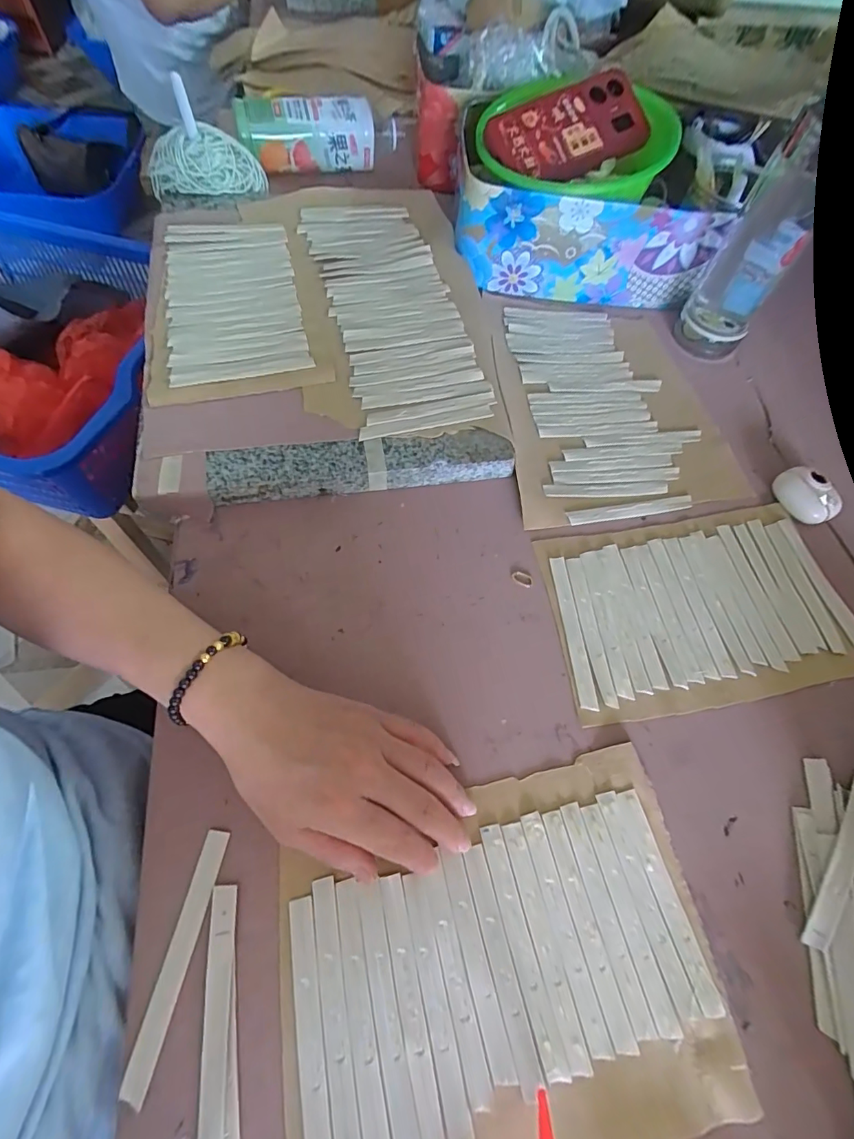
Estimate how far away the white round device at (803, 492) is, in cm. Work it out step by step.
Edges: (785, 470), (829, 521)
Physical span across the view ~ 5.9 cm
Span in pixels = sqrt((829 - 785)**2 + (521 - 470)**2) = 67 px
Focal length ~ 470 px
Distance = focal length * physical span / span in pixels = 470 * 5.9 / 67 = 41.4 cm
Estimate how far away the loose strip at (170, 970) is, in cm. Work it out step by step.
Edges: (219, 830), (127, 1105)
Physical span across the view ~ 15.6 cm
Span in pixels = sqrt((219 - 127)**2 + (1105 - 830)**2) = 290 px
Distance = focal length * physical span / span in pixels = 470 * 15.6 / 290 = 25.3 cm
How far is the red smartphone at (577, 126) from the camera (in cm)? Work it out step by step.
Edges: (491, 157), (636, 97)
Physical span across the view ~ 15.8 cm
Span in pixels = sqrt((636 - 491)**2 + (157 - 97)**2) = 157 px
Distance = focal length * physical span / span in pixels = 470 * 15.8 / 157 = 47.3 cm
